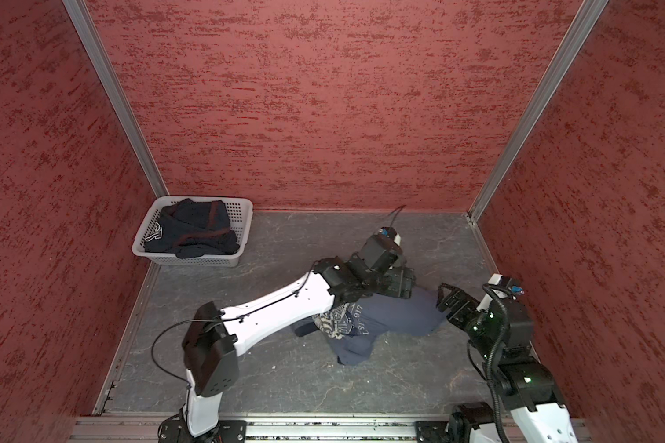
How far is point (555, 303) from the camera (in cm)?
87.0
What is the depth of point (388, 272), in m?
0.681
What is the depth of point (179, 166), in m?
1.117
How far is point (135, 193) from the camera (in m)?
1.039
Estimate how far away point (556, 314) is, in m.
0.870
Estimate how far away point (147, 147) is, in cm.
105.1
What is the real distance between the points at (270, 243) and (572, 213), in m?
0.879
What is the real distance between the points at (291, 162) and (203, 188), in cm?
35.7
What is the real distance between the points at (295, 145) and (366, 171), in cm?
27.1
